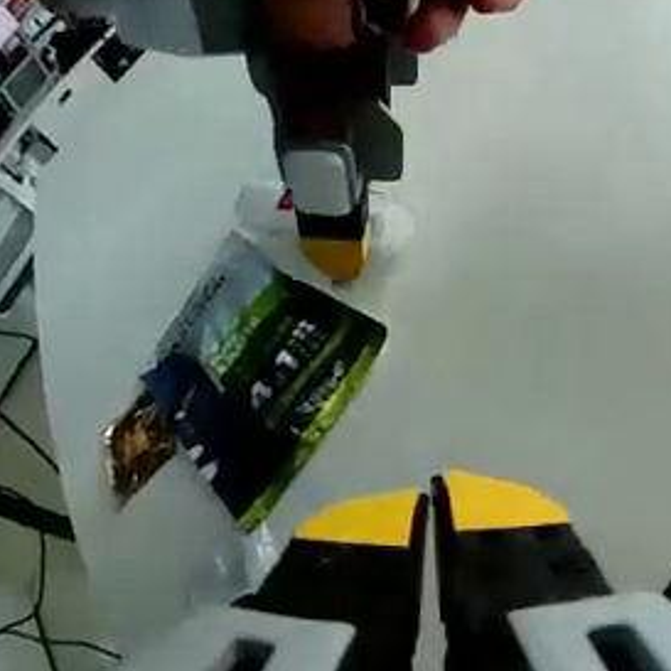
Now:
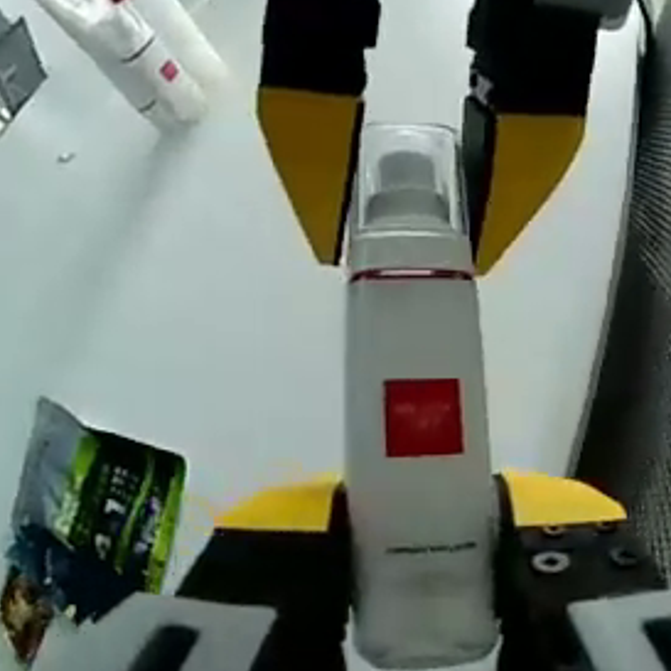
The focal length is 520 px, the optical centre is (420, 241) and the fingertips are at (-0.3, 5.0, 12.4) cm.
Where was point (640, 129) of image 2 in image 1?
out of view
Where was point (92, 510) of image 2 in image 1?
[259, 356]
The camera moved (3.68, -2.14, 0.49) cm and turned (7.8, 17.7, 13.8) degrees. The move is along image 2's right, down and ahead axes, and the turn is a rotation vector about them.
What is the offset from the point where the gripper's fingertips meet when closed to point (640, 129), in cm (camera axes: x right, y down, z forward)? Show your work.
Match in image 1: out of view, so can't triangulate
Depth ~ 23.0 cm
Right of the camera ~ 10.6 cm
Down from the camera ~ -5.4 cm
Offset = (right, down, depth) - fingertips = (10.6, -5.4, 23.0) - (-0.3, 5.0, 12.4) = (10.9, -10.4, 10.6) cm
Between the fingers? no
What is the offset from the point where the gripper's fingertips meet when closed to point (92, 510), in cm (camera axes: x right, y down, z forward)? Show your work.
Match in image 1: (259, 356)
Lens distortion: too large to triangulate
Depth ~ 20.6 cm
Right of the camera ~ -17.3 cm
Down from the camera ~ 14.1 cm
Offset = (right, down, depth) - fingertips = (-17.3, 14.1, 20.6) - (-0.3, 5.0, 12.4) = (-17.0, 9.1, 8.2) cm
Between the fingers? no
